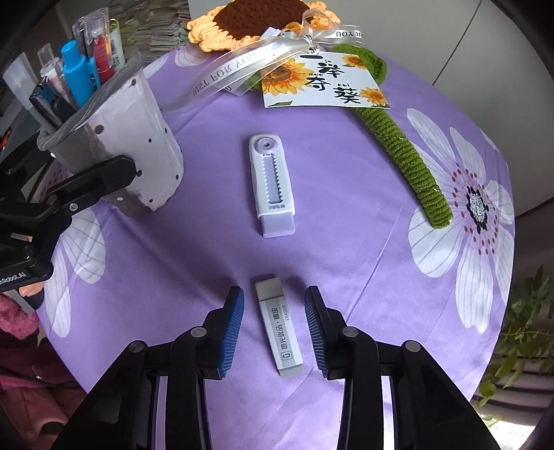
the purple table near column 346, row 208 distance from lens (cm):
15
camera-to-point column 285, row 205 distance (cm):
13
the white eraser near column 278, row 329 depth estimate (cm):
12
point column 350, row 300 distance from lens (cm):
13
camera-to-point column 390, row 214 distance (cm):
15
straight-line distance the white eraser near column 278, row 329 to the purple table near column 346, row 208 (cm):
10
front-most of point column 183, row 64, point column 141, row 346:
point column 141, row 346
